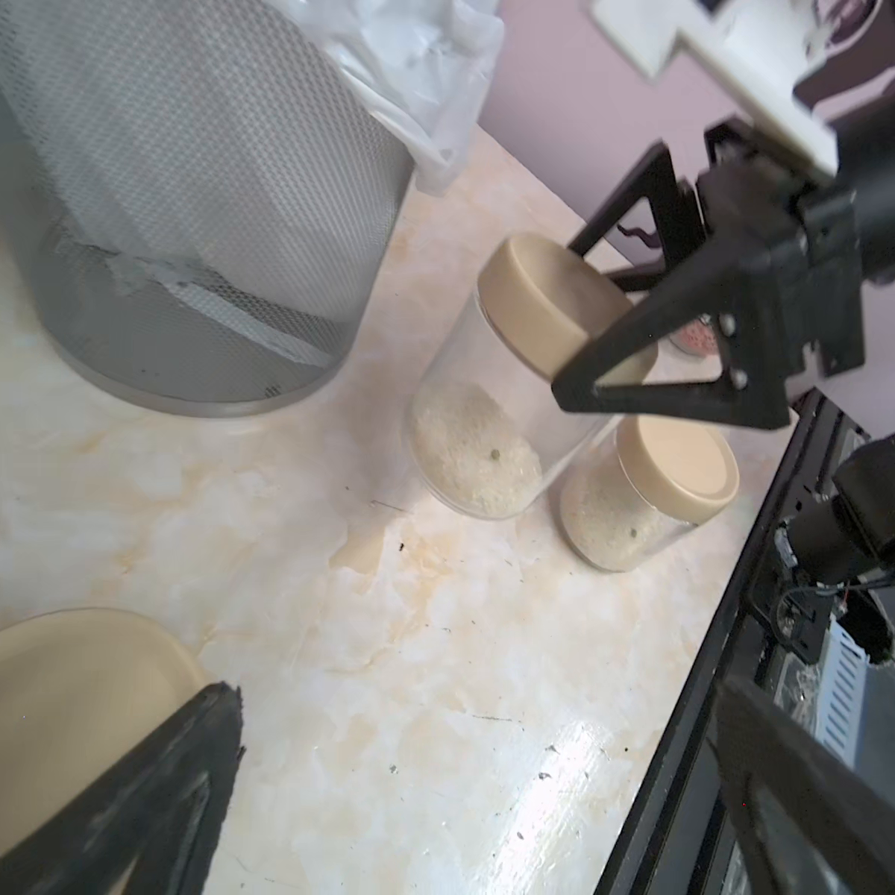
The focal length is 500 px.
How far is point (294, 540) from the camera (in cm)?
30.7
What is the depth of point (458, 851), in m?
0.256
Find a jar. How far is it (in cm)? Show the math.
Location: (494, 439)
Endpoints: (445, 343), (602, 429)
Span in pixels = √((602 - 445)² + (429 - 343)²) = 179 px
Real span ≈ 7.8 cm
Depth = focal length · real span / span in pixels = 500 · 7.8 / 179 = 21.8 cm
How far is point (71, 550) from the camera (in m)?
0.260
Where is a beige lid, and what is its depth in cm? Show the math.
Location: (678, 461)
Endpoints: (621, 461), (738, 479)
Span in pixels = √((738 - 621)² + (479 - 461)²) = 118 px
Real span ≈ 7.5 cm
Depth = focal length · real span / span in pixels = 500 · 7.5 / 118 = 31.8 cm
